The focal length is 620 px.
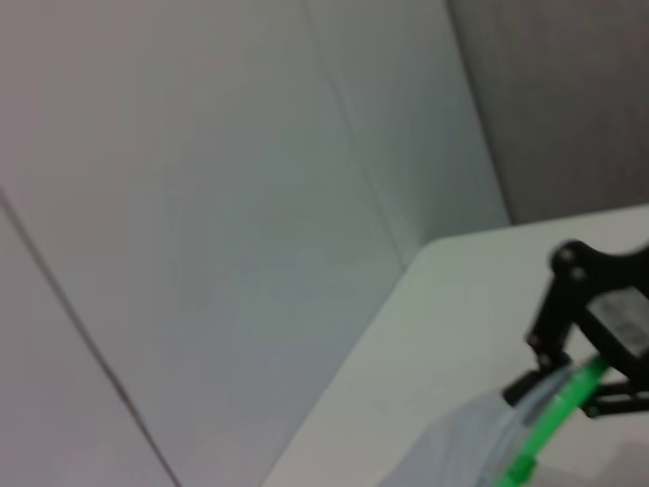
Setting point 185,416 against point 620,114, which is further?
point 620,114

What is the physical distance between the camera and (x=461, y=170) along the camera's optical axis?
0.778 m

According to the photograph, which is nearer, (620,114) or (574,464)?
(574,464)

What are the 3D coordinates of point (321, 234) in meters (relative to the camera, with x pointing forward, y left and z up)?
(0.570, -0.004, 0.010)

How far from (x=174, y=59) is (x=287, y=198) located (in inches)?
5.84

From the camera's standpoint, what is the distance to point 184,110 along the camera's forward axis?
1.511 ft

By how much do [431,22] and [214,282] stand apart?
44.5 centimetres

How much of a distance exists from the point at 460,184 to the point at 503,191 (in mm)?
103

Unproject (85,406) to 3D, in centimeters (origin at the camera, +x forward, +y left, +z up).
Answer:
(39.1, 14.6, -10.1)

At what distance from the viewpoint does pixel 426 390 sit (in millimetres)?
474

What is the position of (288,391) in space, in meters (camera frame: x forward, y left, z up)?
(0.527, 0.025, -0.124)

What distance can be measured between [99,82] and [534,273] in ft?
1.279

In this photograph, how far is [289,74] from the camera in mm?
548

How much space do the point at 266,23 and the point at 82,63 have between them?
18.2cm

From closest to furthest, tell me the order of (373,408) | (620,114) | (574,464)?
(574,464) → (373,408) → (620,114)

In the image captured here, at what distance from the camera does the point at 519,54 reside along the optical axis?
0.739 meters

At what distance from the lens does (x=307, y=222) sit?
55.6 centimetres

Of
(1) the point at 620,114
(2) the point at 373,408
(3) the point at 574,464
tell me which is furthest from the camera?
(1) the point at 620,114

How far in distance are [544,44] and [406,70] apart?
16.9 centimetres

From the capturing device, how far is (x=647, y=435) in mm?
351

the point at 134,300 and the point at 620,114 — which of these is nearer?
the point at 134,300

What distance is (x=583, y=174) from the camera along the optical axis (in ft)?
2.526

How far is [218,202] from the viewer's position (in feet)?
1.576
